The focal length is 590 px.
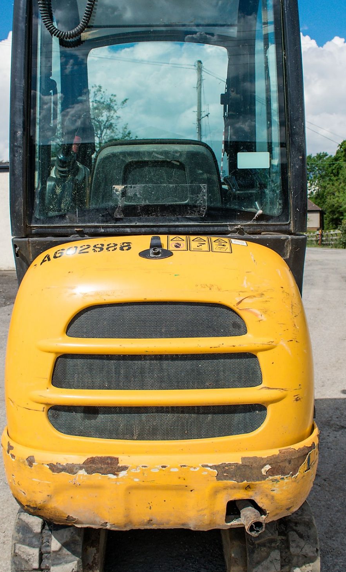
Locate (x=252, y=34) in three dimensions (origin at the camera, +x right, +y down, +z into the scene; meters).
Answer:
(0.42, -1.33, 3.04)

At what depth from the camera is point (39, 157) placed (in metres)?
2.99

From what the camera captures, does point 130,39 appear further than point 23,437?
Yes

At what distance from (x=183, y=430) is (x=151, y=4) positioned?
215cm

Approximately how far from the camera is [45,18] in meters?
2.94

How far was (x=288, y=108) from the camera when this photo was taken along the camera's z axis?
2.93 m

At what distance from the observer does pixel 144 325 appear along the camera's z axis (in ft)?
7.80

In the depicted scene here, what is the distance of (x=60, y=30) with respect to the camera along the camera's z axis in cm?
296

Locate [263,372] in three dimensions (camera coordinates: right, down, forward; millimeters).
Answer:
(364, 346, 2377)

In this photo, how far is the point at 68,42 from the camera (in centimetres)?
299

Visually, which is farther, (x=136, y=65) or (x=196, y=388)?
(x=136, y=65)

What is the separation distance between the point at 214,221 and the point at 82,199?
690 millimetres

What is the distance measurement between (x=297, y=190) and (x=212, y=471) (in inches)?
55.6

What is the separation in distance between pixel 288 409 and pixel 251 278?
21.6 inches

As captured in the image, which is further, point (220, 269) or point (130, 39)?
point (130, 39)

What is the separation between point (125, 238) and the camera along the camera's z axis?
278 centimetres

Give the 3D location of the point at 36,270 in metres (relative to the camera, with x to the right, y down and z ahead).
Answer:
(-0.61, -0.07, 2.59)

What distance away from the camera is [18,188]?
2.93 meters

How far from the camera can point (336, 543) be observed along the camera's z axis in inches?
130

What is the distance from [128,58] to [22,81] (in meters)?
0.57

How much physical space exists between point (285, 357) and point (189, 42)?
5.80 ft
